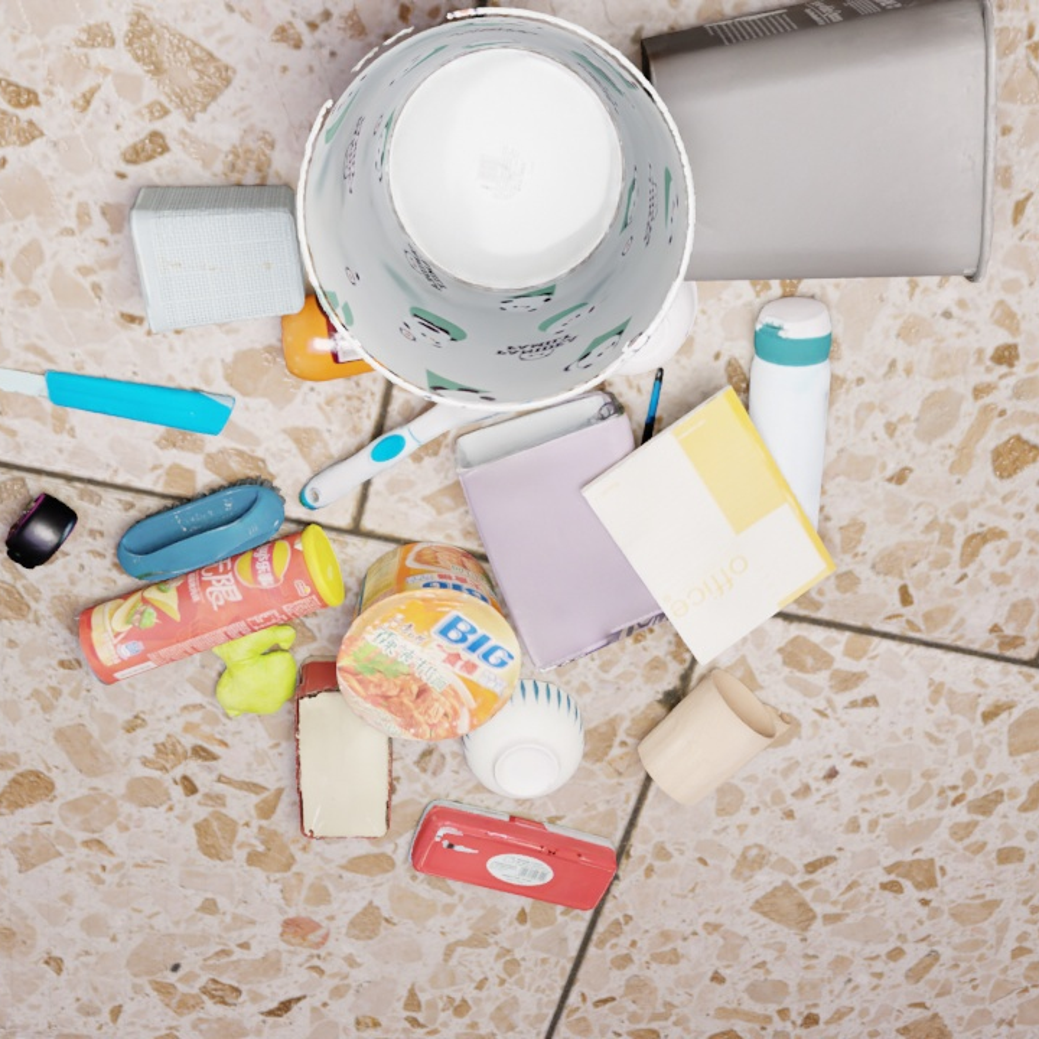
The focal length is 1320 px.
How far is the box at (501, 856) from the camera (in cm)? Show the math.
Edge pixels: (415, 831), (614, 877)
Physical size across the view ≈ 20.1 cm
Size in pixels = √((614 - 415)² + (877 - 831)²) = 204 px
Distance from the camera = focal length × physical size / size in pixels = 1320 × 20.1 / 204 = 130.1 cm
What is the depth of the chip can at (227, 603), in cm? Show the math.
Edge pixels: (81, 649), (337, 561)
Physical size across the view ≈ 22.8 cm
Size in pixels = √((337 - 81)² + (649 - 561)²) = 271 px
Distance from the camera = focal length × physical size / size in pixels = 1320 × 22.8 / 271 = 111.1 cm
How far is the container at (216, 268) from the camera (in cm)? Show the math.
Edge pixels: (135, 258), (301, 259)
Physical size across the view ≈ 12.1 cm
Size in pixels = √((301 - 135)² + (259 - 258)²) = 166 px
Distance from the camera = focal length × physical size / size in pixels = 1320 × 12.1 / 166 = 96.2 cm
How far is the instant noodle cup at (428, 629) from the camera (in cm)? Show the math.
Edge pixels: (424, 542), (424, 741)
Physical size across the view ≈ 16.9 cm
Size in pixels = 741 - 542 = 199 px
Distance from the camera = focal length × physical size / size in pixels = 1320 × 16.9 / 199 = 112.1 cm
